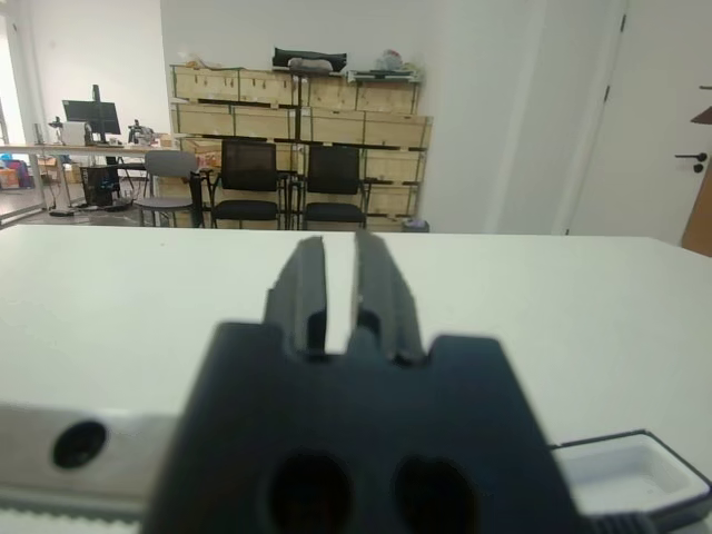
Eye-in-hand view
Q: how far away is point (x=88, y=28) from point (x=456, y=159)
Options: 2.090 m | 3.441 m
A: 3.441 m
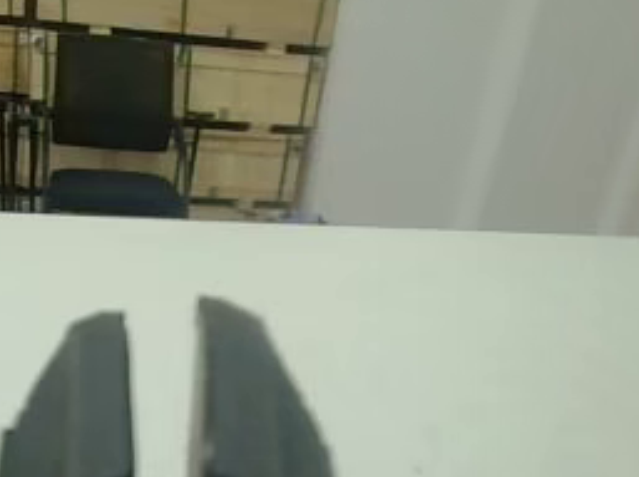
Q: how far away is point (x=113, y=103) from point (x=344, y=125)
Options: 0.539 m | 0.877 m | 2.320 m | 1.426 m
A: 0.877 m
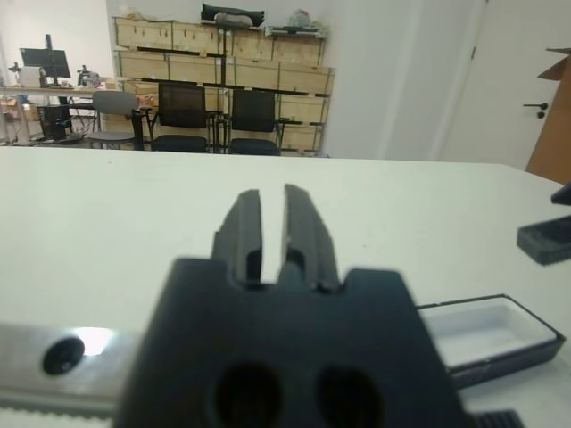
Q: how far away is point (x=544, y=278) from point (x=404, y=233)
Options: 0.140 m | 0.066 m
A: 0.140 m
